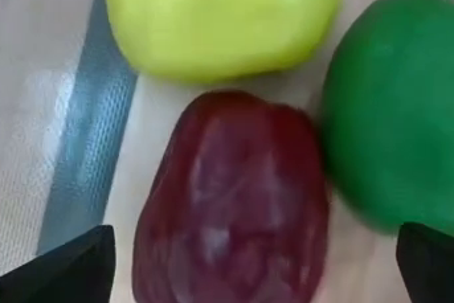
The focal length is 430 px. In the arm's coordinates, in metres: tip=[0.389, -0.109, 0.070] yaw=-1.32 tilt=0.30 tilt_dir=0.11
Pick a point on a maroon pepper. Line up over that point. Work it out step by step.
Maroon pepper: at (233, 215)
Spot straight below the gripper: (248, 231)
Error right in the picture ≈ -0.005 m
Error up in the picture ≈ 0.005 m
Picture right, in the arm's axes = (cos(yaw), sin(yaw)) = (cos(-1.32), sin(-1.32)) = (0.248, -0.969)
Picture up, in the arm's axes = (-sin(yaw), cos(yaw)) = (0.969, 0.248)
Move = error right * picture right + error up * picture up = -0.005 * (0.248, -0.969) + 0.005 * (0.969, 0.248) = (0.004, 0.006) m
New position = tip + move = (0.389, -0.109) + (0.004, 0.006) = (0.393, -0.103) m
Length of the move = sqrt(0.004^2 + 0.006^2) = 0.007 m
Already lined up (within 0.02 m)? 0.007 < 0.02, so yes
